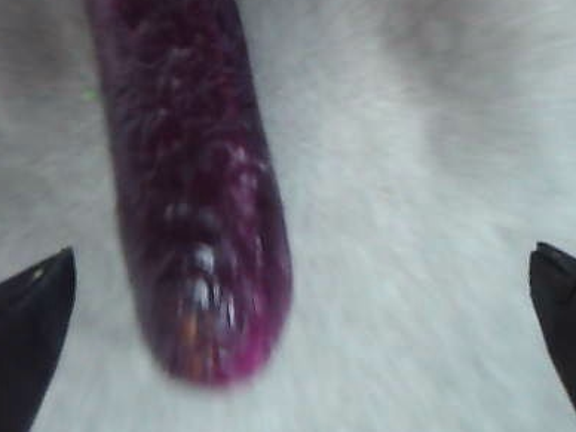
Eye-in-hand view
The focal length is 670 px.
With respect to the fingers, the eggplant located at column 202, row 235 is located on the left.
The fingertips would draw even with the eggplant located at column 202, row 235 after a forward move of 1.0 in.
